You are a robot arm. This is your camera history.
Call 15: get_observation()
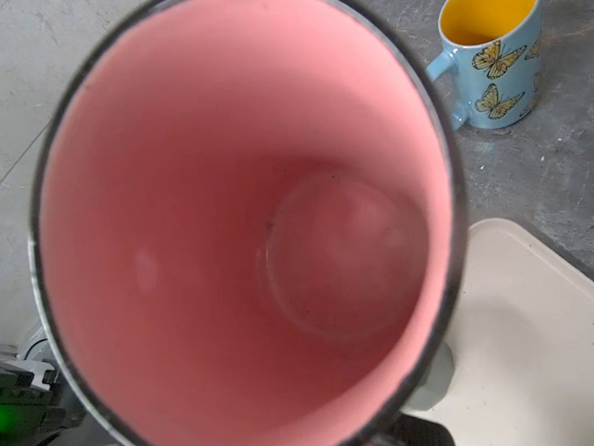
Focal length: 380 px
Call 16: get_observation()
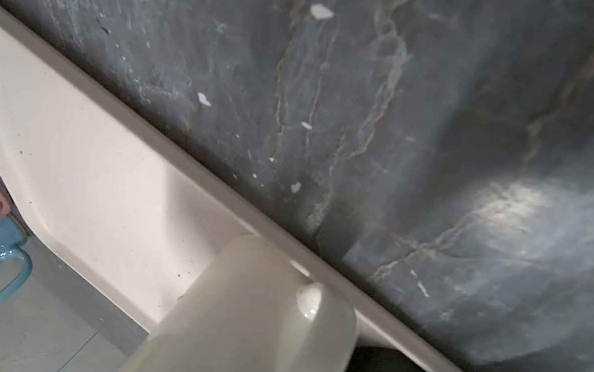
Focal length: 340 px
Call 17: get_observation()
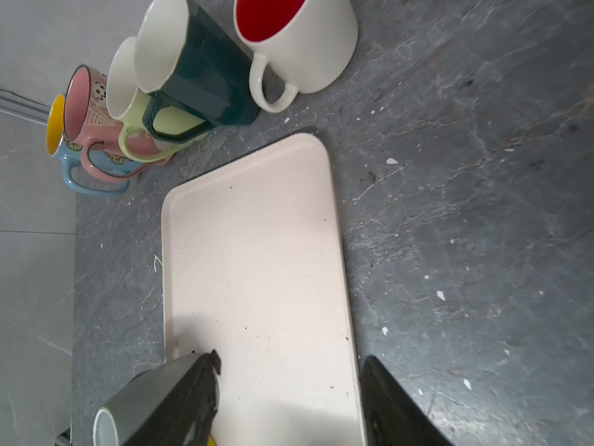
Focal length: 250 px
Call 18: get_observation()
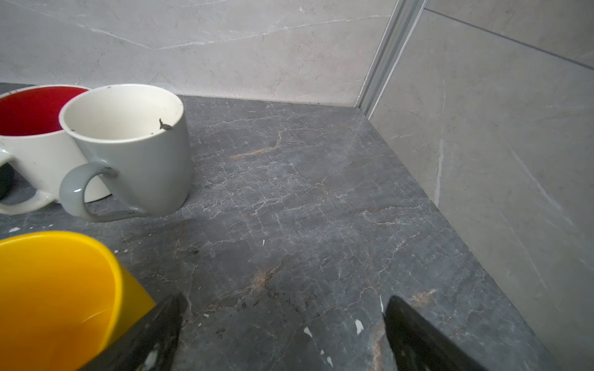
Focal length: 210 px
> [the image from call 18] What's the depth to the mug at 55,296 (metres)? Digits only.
0.123
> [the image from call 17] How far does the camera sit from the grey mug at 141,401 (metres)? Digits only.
0.239
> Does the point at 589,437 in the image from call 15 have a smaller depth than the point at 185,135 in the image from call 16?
Nope.
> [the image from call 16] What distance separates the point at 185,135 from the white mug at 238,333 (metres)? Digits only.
0.083
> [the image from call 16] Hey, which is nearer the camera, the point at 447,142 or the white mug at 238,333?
point at 447,142
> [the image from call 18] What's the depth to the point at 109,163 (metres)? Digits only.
0.147
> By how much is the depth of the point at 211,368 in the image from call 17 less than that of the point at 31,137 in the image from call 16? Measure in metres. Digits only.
0.151
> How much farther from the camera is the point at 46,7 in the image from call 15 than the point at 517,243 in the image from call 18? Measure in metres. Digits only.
0.261
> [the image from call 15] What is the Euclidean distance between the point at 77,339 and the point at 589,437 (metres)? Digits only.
0.355
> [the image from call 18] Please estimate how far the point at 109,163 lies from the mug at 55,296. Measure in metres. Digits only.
0.080
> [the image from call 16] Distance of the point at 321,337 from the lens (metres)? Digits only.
0.098
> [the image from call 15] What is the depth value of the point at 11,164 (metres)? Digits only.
0.591
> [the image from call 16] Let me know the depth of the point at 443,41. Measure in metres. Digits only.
0.083
